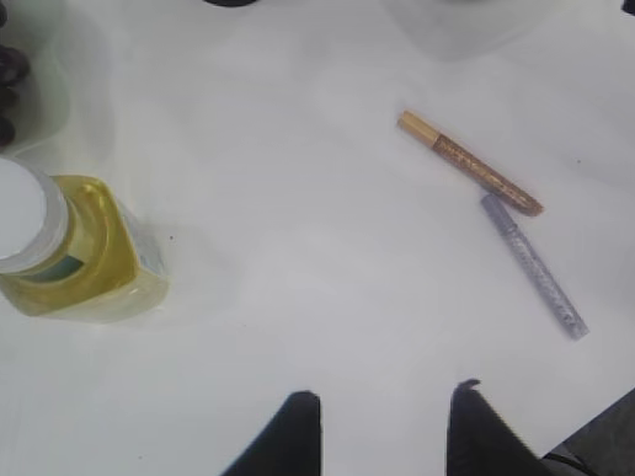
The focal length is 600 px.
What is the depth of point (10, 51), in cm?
35.7
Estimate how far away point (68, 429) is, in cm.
39.2
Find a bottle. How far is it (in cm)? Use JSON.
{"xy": [67, 252], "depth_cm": 23.9}
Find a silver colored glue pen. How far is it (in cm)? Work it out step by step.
Pixel: (495, 209)
Edges: (486, 197), (581, 336)
Apparent size = √((581 − 486)² + (336 − 197)²) = 168 px
Physical size ≈ 12.8 cm
Depth = focal length × physical size ÷ apparent size = 600 × 12.8 ÷ 168 = 45.7 cm
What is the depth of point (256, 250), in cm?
42.7
